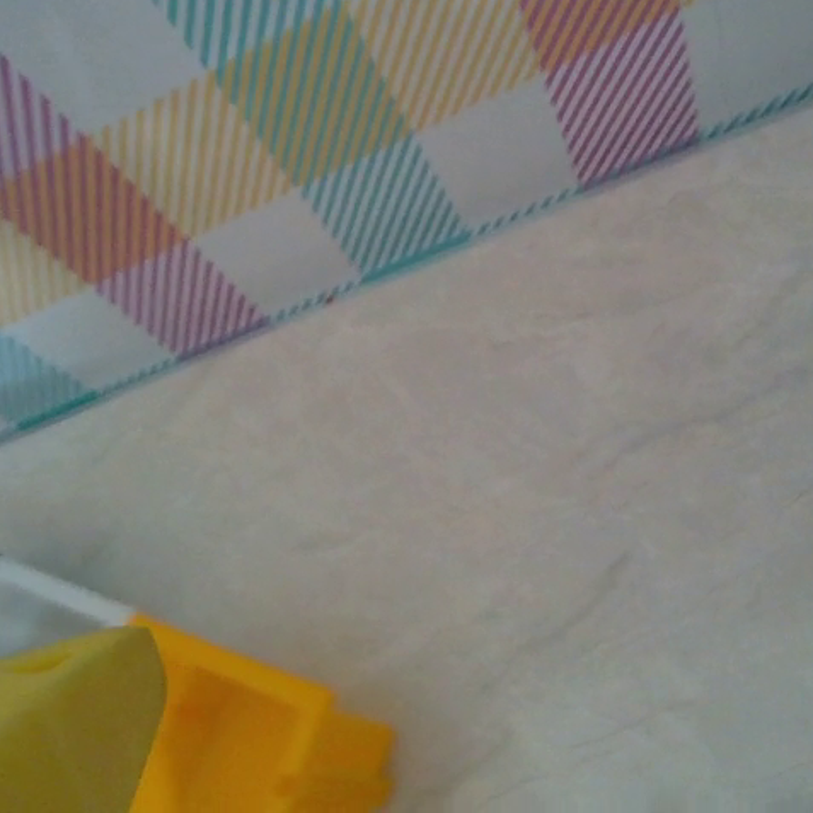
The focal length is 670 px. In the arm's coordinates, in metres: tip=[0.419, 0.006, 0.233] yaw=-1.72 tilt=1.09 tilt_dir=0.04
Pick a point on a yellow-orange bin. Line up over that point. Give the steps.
Yellow-orange bin: at (251, 737)
Where the gripper would land: (681, 790)
Offset right in the picture ≈ -0.209 m
Offset up in the picture ≈ 0.029 m
Picture right, in the arm's axes = (cos(yaw), sin(yaw)) = (cos(-1.72), sin(-1.72)) = (-0.149, -0.989)
Picture up, in the arm's axes = (-sin(yaw), cos(yaw)) = (0.989, -0.149)
Move = offset right × picture right + offset up × picture up = -0.209 × (-0.149, -0.989) + 0.029 × (0.989, -0.149) = (0.060, 0.202) m
Target = tip + move = (0.419, 0.006) + (0.060, 0.202) = (0.479, 0.208) m
Length of the move = √(0.060² + 0.202²) = 0.211 m
Lined up to begin with (within 0.02 m)? 0.211 ≥ 0.02, so no
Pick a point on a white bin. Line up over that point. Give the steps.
White bin: at (14, 612)
Where the gripper would land: (681, 790)
Offset right in the picture ≈ -0.349 m
Offset up in the picture ≈ 0.094 m
Picture right, in the arm's axes = (cos(yaw), sin(yaw)) = (cos(-1.72), sin(-1.72)) = (-0.149, -0.989)
Picture up, in the arm's axes = (-sin(yaw), cos(yaw)) = (0.989, -0.149)
Move = offset right × picture right + offset up × picture up = -0.349 × (-0.149, -0.989) + 0.094 × (0.989, -0.149) = (0.145, 0.331) m
Target = tip + move = (0.419, 0.006) + (0.145, 0.331) = (0.564, 0.337) m
Length of the move = √(0.145² + 0.331²) = 0.361 m
Lined up to begin with (within 0.02 m)? 0.361 ≥ 0.02, so no
